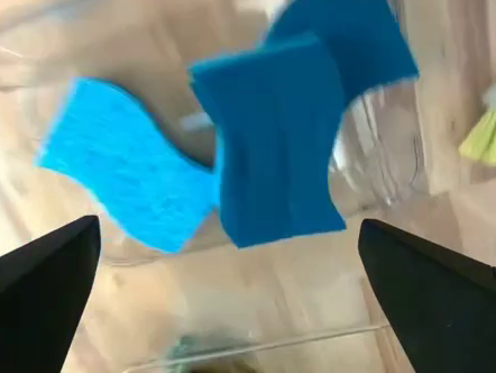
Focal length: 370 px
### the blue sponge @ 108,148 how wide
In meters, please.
0.055 m

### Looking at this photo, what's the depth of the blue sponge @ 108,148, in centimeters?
20.2 cm

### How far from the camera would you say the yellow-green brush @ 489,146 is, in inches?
7.8 in

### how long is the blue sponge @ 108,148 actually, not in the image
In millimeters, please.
100 mm

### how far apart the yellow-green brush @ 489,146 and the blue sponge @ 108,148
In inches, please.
8.3 in

